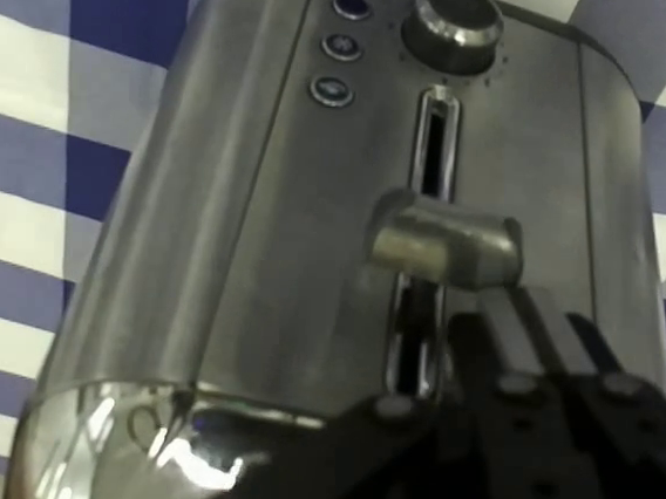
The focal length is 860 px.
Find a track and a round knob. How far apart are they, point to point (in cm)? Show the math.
Track: pixel (434, 144), depth ≈ 20.9 cm
Round knob: pixel (454, 27), depth ≈ 22.0 cm
Offset in the image plane ≈ 3.2 cm
Depth offset = 22.0 - 20.9 = 1.1 cm
Total distance = sqrt(offset in the image plane^2 + depth offset^2) = sqrt(3.2^2 + 1.1^2) = 3.4 cm
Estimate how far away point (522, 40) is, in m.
0.24
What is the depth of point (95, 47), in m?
0.30
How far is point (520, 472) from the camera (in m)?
0.10
